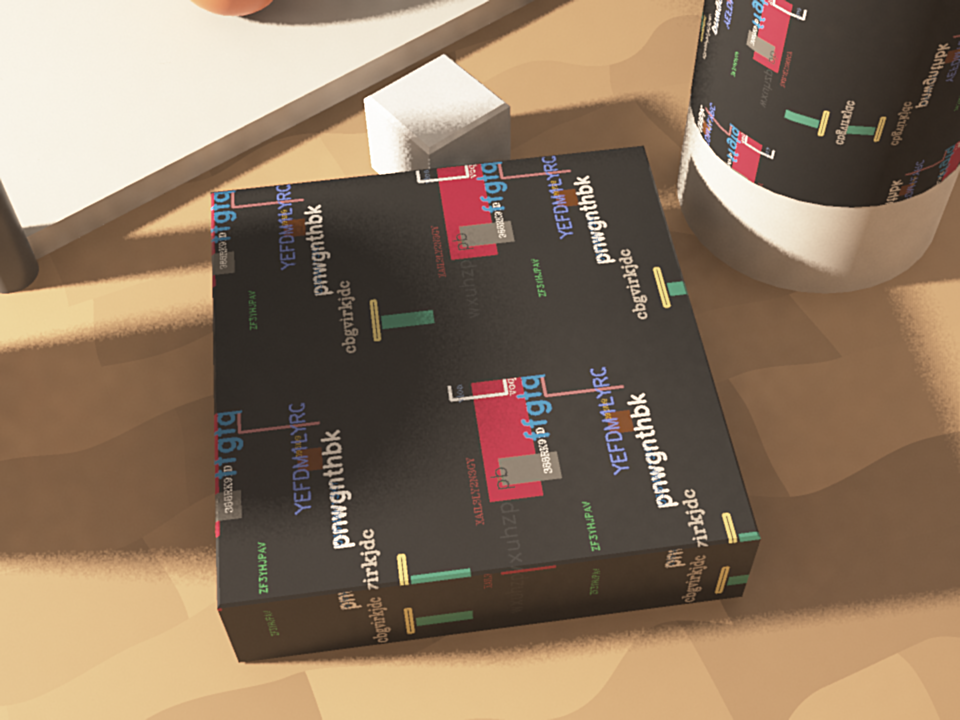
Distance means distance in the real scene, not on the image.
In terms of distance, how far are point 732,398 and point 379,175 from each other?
129 mm

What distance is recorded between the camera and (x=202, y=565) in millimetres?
364

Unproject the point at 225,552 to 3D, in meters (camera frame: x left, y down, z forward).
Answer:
(0.064, 0.048, 0.328)

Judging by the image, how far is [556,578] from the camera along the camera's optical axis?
13.05 inches

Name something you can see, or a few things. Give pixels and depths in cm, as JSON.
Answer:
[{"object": "box", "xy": [462, 407], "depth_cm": 35.3}]

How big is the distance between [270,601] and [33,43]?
0.264m

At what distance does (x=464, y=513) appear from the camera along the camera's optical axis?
334 mm

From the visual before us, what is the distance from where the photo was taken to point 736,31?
363 millimetres

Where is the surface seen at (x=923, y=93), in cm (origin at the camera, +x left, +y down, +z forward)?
(-12.0, -7.2, 35.2)

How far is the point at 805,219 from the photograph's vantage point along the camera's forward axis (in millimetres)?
394

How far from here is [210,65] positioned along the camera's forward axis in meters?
0.473

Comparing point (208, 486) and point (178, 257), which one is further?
point (178, 257)

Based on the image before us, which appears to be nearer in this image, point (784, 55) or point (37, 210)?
point (784, 55)

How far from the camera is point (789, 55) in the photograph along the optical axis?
352mm

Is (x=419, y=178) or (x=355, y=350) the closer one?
(x=355, y=350)

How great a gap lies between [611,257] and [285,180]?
0.428ft

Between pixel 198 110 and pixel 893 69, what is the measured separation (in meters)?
0.238

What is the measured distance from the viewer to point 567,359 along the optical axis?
1.189ft
